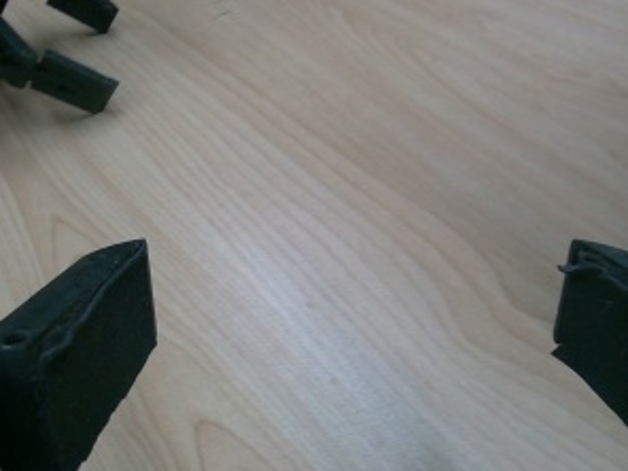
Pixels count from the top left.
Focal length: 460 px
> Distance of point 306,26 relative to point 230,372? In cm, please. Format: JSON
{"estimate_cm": 24.8}
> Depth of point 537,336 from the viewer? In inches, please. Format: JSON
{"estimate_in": 6.9}
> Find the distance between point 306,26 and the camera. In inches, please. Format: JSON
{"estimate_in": 12.6}
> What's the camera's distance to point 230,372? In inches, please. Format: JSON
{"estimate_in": 6.8}
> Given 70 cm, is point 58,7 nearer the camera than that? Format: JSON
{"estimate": true}
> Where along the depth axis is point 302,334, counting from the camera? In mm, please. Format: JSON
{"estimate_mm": 180}
